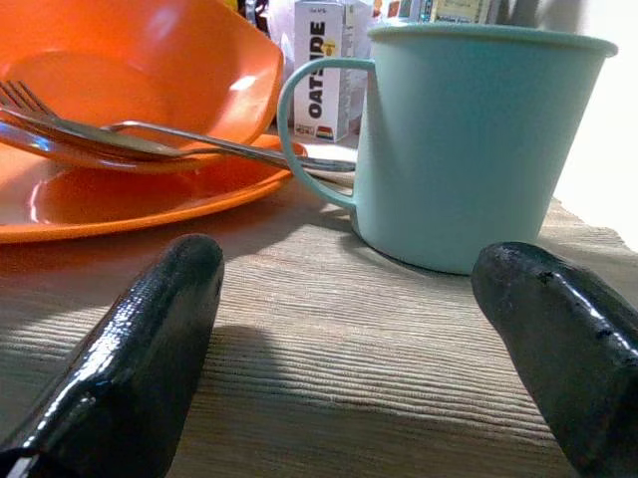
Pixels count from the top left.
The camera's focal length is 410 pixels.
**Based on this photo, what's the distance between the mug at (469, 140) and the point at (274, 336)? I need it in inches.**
3in.

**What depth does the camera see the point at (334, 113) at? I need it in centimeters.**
38cm.

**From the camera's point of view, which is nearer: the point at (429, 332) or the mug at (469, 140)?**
The point at (429, 332).

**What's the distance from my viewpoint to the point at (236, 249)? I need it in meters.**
0.15m.

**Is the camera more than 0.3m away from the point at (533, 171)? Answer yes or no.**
No.

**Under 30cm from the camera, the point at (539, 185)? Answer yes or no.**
Yes.

